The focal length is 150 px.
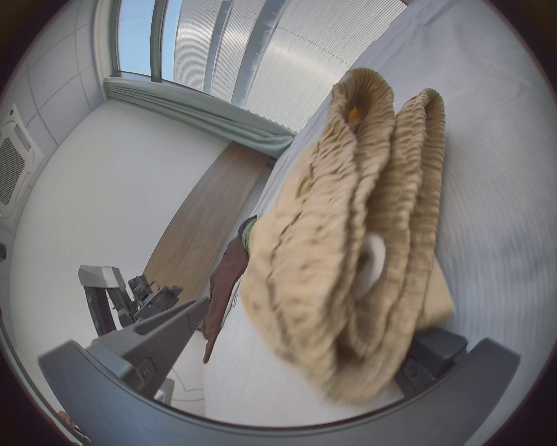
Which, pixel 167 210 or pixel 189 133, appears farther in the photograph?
pixel 189 133

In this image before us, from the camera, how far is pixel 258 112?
3.399ft

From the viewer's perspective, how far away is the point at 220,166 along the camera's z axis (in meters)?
1.136

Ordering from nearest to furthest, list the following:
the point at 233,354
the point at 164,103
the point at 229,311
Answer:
the point at 233,354, the point at 229,311, the point at 164,103

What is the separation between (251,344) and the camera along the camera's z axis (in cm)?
16.3

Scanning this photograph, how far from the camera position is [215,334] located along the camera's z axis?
353 mm

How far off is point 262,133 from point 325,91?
57.1 cm

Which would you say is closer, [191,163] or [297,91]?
[297,91]

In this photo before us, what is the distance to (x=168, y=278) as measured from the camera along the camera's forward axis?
30.27 inches

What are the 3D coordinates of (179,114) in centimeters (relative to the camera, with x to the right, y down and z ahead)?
(-90.4, -100.4, 104.1)

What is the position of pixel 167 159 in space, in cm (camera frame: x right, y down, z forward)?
(-92.1, -53.1, 102.1)

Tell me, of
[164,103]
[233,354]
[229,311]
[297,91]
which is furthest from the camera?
[164,103]

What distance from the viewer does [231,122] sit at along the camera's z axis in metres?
1.062

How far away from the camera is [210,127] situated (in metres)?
1.103

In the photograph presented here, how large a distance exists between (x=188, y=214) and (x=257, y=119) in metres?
0.883

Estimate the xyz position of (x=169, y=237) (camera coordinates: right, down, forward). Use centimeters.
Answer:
(-70.2, 8.9, 84.8)

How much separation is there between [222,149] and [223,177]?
33.8cm

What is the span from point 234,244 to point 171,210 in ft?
2.373

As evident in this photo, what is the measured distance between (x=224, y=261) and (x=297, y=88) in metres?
1.140

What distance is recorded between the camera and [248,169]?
3.981 ft

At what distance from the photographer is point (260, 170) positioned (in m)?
1.250

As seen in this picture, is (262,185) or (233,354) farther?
(262,185)

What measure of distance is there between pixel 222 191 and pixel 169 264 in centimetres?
62.5
